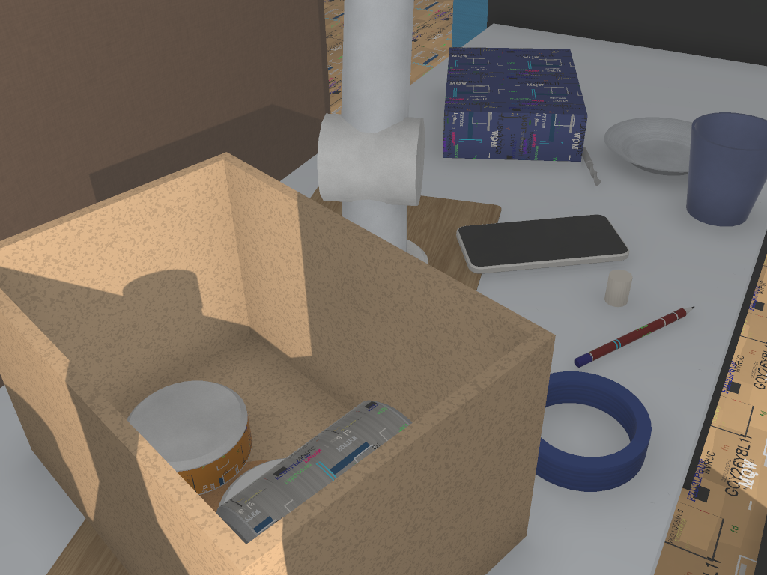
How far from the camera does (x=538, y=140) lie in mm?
920

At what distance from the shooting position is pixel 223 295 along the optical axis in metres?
0.637

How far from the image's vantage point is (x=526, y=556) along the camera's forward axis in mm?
503

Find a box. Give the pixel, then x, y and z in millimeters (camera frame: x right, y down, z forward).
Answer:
[513,105], at (152, -213, 921)

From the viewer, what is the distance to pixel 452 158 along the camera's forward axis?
94.5 cm

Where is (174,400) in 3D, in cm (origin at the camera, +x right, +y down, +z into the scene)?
(-14.9, 8.0, 56.1)

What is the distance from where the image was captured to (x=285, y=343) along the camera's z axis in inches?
25.00

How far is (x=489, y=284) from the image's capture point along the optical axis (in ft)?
2.423

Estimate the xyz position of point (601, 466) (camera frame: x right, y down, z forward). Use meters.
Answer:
(0.146, 0.120, 0.531)

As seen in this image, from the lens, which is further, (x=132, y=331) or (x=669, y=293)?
(x=669, y=293)

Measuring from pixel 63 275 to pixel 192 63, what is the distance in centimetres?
79.6

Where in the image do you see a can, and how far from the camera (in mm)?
(197, 431), 536 mm

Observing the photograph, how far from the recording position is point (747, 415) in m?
1.843

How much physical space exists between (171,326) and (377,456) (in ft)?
1.028

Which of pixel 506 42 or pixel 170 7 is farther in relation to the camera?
pixel 506 42

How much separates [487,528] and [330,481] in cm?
11.2

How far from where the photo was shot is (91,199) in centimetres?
113.7

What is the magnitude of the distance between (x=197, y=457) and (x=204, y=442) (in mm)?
14

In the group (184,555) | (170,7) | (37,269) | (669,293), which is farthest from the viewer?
(170,7)
